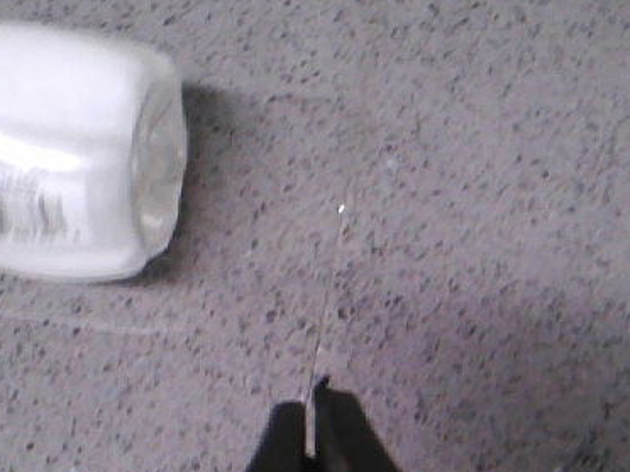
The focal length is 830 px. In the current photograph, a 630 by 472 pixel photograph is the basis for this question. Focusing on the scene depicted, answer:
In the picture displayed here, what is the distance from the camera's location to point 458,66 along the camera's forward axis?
29.1cm

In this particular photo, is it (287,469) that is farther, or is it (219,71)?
(219,71)

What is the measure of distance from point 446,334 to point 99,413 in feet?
0.362

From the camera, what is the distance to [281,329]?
26.3cm

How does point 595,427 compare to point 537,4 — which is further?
point 537,4

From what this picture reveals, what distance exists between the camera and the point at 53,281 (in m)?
0.273

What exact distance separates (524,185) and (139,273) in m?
0.129

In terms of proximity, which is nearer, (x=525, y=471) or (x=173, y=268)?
(x=525, y=471)

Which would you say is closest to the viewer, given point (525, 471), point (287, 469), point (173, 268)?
point (287, 469)

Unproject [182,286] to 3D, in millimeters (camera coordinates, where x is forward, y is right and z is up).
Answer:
(270, -43, -16)

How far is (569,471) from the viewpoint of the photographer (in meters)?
0.245

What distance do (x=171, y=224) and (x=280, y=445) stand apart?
0.572 ft

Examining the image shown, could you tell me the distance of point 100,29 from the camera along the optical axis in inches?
11.97

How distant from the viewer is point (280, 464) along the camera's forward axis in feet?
0.308

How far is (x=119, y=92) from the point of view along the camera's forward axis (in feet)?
0.714

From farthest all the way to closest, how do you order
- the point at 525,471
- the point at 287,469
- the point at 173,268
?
the point at 173,268, the point at 525,471, the point at 287,469

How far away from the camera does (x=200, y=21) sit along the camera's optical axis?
303mm

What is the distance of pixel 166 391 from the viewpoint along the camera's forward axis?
0.259m

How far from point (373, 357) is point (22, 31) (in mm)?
138

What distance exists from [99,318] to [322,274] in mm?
73

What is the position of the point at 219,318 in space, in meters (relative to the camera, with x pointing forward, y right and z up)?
(0.266, -0.031, -0.027)

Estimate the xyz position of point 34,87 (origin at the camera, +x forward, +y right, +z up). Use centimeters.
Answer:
(21.6, -7.3, 3.9)

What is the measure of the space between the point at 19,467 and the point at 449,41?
7.84 inches
